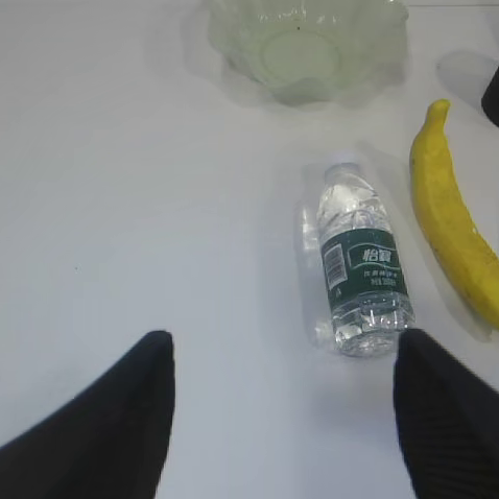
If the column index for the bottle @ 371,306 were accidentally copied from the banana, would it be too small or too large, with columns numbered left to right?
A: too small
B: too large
B

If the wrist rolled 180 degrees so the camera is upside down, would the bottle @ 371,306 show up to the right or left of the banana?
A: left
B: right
B

